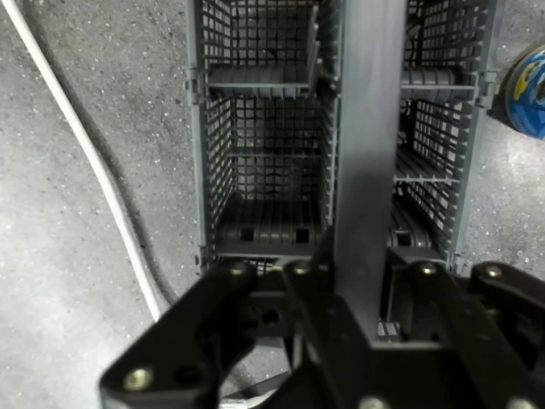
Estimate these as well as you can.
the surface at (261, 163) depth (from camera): 34.9 cm.
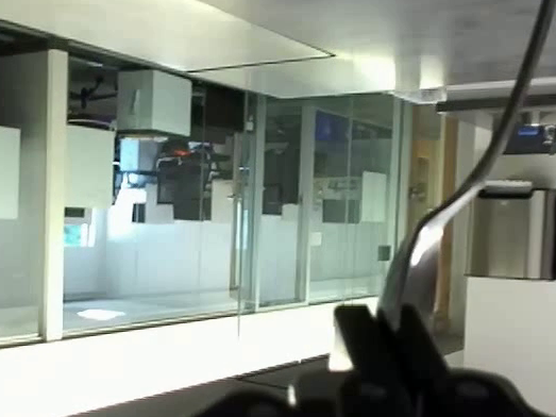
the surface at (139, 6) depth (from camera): 115.4 cm.
